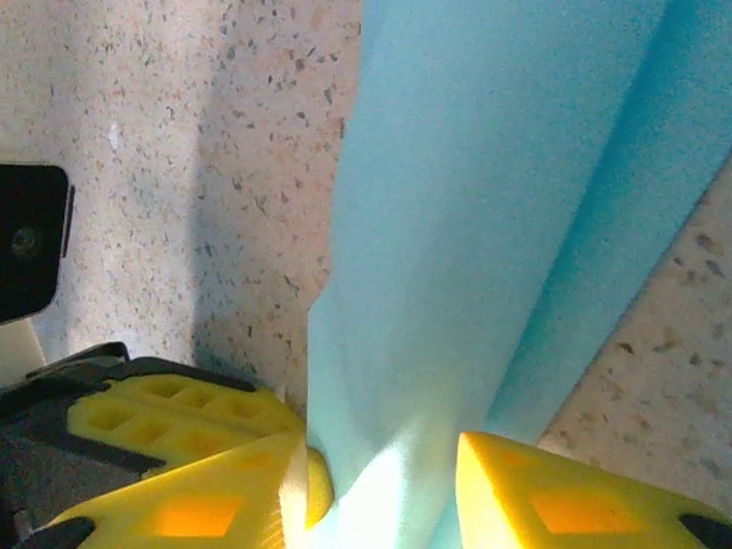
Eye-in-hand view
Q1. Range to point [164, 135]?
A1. I'd estimate 177 mm.

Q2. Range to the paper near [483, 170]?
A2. I'd estimate 90 mm.

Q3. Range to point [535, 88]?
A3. I'd estimate 83 mm.

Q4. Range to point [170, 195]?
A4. I'd estimate 181 mm.

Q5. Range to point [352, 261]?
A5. I'd estimate 114 mm.

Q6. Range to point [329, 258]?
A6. I'd estimate 132 mm.

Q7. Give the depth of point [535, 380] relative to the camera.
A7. That's 96 mm.

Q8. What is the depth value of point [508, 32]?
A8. Depth: 84 mm.

